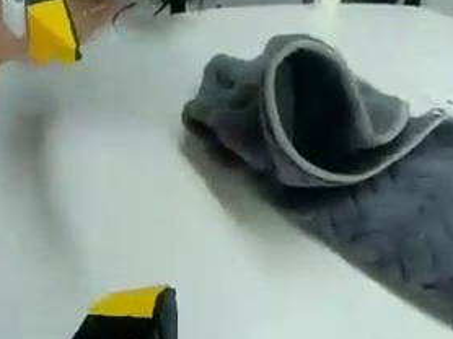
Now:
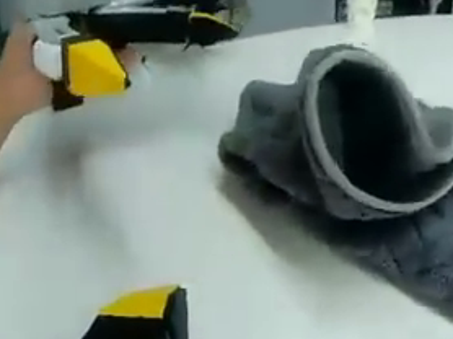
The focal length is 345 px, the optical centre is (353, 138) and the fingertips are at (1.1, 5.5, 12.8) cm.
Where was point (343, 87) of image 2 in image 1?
[297, 72]
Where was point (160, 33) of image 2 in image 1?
out of view
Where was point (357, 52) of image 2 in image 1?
[313, 43]
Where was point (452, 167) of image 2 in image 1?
[390, 148]
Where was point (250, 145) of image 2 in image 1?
[211, 113]
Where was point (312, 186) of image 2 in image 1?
[265, 154]
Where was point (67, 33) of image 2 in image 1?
out of view
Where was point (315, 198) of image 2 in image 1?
[267, 165]
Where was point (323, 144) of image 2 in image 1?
[277, 118]
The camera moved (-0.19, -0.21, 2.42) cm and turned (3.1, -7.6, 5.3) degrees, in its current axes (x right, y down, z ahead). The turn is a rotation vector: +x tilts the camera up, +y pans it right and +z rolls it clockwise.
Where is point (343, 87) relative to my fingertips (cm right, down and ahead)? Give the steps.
Match in image 1: (297, 72)
Lens distortion: small
Corrected for the turn = (297, 72) rotated by (-3.1, 7.6, -5.3) degrees = (339, 95)
Parallax in y = 95 − 87 = 8 px, too small to triangulate
Depth by eye ≈ 14.5 cm
Right of the camera = (x − centre x) × depth ÷ focal length = (343 − 353) × 14.5 ÷ 345 = -0.4 cm
Down from the camera = (y − centre y) × depth ÷ focal length = (87 − 138) × 14.5 ÷ 345 = -2.1 cm
From the fingertips = (right, down, depth) − fingertips = (-0.4, -2.1, 14.5) − (1.1, 5.5, 12.8) = (-1.5, -7.6, 1.7) cm
Between the fingers? no
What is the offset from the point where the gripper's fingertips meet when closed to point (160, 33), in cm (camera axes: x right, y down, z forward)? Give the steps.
Match in image 1: out of view, so can't triangulate
Depth by eye ≈ 25.4 cm
Right of the camera ≈ -16.7 cm
Down from the camera ≈ -9.1 cm
From the fingertips = (right, down, depth) − fingertips = (-16.7, -9.1, 25.4) − (1.1, 5.5, 12.8) = (-17.8, -14.6, 12.6) cm
Between the fingers? no
